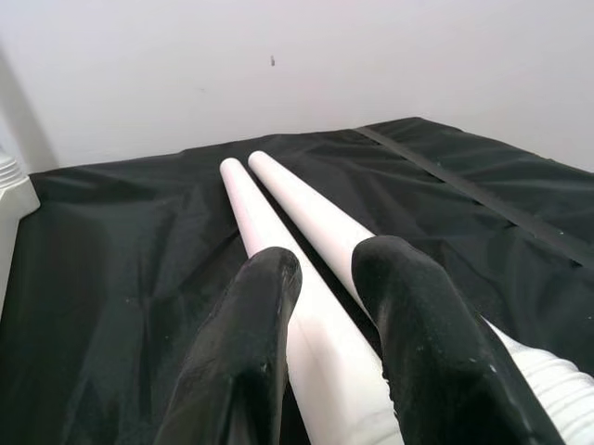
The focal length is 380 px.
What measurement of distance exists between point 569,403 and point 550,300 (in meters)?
0.120

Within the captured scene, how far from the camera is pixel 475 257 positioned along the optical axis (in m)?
0.236

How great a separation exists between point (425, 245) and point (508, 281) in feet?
0.177

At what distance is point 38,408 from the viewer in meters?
0.162

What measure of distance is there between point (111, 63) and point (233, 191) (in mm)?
251

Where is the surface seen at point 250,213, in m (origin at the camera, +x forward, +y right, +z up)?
(0.260, -0.033, 0.003)

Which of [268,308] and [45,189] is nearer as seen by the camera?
[268,308]

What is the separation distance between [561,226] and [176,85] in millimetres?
408

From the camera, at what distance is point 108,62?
0.422 meters

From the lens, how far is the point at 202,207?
0.322m

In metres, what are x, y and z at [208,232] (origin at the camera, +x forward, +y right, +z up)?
(0.287, -0.069, -0.011)

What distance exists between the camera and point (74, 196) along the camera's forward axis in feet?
1.209

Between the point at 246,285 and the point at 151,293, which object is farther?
the point at 151,293

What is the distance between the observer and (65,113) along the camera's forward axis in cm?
43.2

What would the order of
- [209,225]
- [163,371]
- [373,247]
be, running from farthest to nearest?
[209,225] → [163,371] → [373,247]

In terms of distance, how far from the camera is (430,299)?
0.065 m

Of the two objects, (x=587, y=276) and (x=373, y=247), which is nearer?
(x=373, y=247)

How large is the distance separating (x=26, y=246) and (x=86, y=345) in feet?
0.489

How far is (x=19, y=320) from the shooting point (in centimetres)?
21.1

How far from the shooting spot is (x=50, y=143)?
17.31 inches

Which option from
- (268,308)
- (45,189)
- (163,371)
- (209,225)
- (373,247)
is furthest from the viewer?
(45,189)

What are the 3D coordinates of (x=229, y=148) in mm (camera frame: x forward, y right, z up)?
(457, -84, 84)

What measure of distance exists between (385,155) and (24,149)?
0.417 metres
